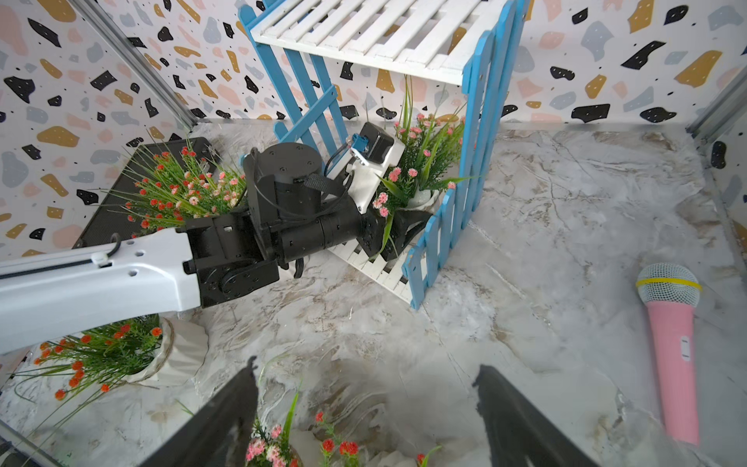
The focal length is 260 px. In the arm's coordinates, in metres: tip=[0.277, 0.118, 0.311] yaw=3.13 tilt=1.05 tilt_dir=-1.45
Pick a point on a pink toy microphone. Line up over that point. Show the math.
Pink toy microphone: at (667, 284)
Where the gripper would land: (420, 403)
Gap right in the picture ≈ 0.297 m
Gap up in the picture ≈ 0.108 m
Picture right, in the arm's axes = (cos(yaw), sin(yaw)) = (cos(3.13), sin(3.13)) = (-1.000, 0.012)
Picture up, in the arm's axes = (-sin(yaw), cos(yaw)) = (-0.012, -1.000)
Move = gap right * picture right + gap up * picture up = 0.297 * (-1.000, 0.012) + 0.108 * (-0.012, -1.000) = (-0.298, -0.104) m
Target = tip + move = (0.277, 0.118) + (-0.298, -0.104) = (-0.021, 0.014) m
Distance to move = sqrt((-0.298)^2 + (-0.104)^2) = 0.316 m
Lined up to begin with (within 0.02 m)? 0.316 >= 0.02, so no
